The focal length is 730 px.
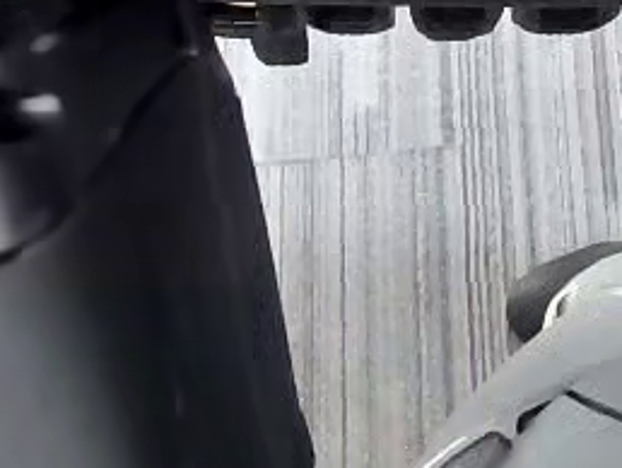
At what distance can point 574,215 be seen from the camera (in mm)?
582

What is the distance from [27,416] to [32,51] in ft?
0.080

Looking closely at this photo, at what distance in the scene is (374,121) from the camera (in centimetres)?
66.2

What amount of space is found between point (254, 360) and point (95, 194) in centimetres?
2.7

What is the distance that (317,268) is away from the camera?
682 millimetres

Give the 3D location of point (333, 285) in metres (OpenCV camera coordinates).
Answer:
(0.022, 0.048, 0.674)

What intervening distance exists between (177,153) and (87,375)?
0.062 ft

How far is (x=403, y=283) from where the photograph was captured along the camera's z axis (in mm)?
644

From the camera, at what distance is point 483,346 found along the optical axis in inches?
24.05

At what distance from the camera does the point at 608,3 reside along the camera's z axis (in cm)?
8.5

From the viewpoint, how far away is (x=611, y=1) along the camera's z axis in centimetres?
8.5

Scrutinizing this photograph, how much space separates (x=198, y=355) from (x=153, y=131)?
19 millimetres

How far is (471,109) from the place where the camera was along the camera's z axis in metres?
0.623

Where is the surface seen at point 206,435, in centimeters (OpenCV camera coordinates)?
(-0.9, 1.6, 6.2)

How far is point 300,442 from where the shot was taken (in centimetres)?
8.4

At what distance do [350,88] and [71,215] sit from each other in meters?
0.642

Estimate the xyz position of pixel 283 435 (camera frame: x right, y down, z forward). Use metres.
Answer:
(-0.003, 0.021, 0.078)
